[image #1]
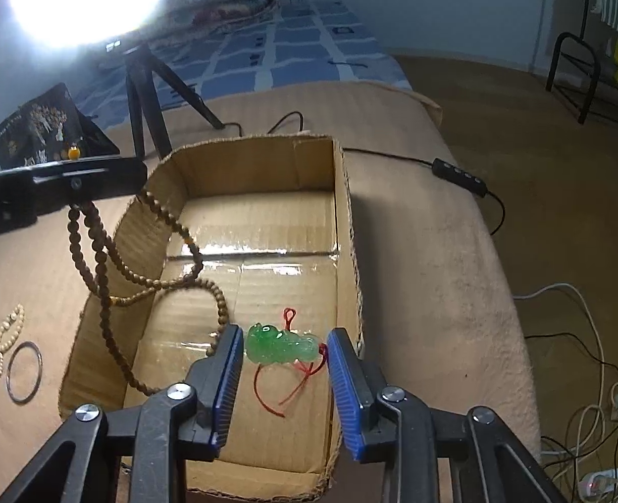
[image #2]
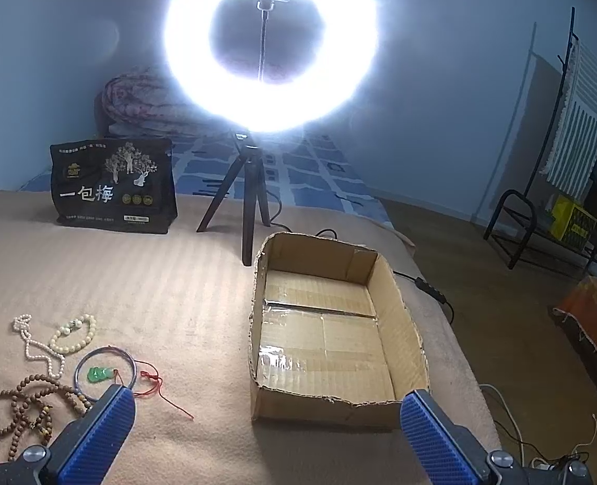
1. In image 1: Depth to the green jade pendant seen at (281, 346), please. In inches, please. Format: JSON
{"answer_in": 4.5}
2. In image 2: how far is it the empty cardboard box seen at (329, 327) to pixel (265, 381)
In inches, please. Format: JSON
{"answer_in": 4.7}
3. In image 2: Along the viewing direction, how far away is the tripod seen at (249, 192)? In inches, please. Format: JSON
{"answer_in": 19.0}
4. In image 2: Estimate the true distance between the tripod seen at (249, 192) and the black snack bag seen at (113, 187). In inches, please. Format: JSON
{"answer_in": 9.5}
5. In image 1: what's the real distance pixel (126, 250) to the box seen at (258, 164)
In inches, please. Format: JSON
{"answer_in": 5.6}
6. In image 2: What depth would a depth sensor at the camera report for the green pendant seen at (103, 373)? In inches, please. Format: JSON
{"answer_in": 10.4}
